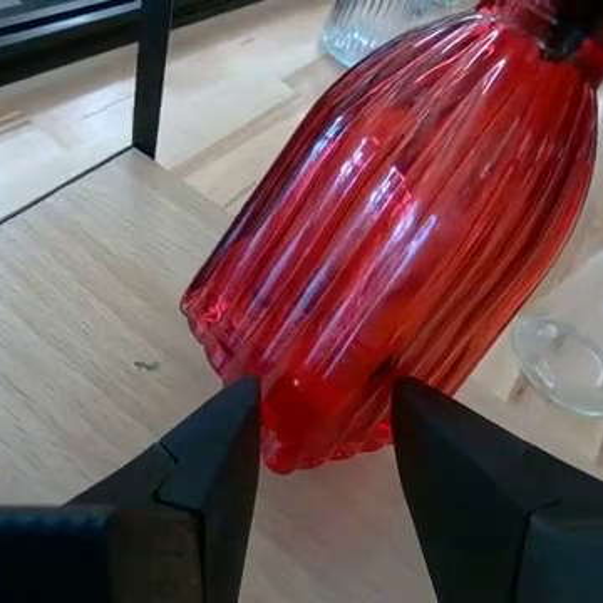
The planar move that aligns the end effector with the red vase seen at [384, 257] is 8mm right and 31mm up.
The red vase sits 96mm from the camera.
